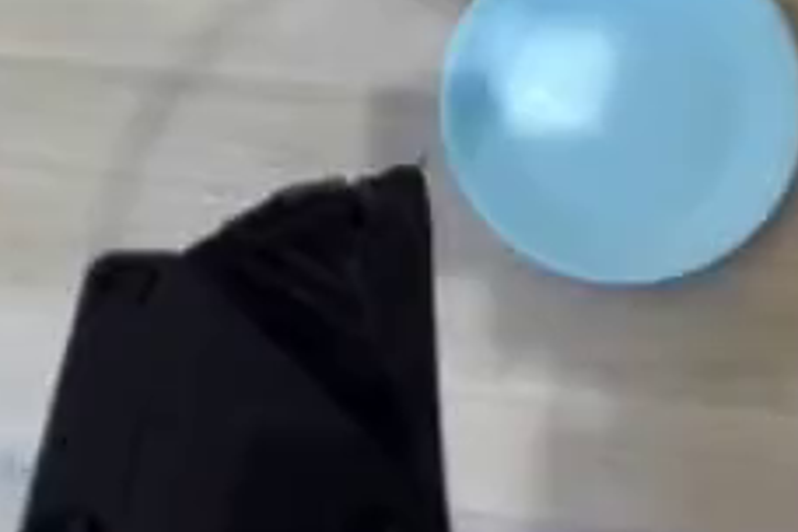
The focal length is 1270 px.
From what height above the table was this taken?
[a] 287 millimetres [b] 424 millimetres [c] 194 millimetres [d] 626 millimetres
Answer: b
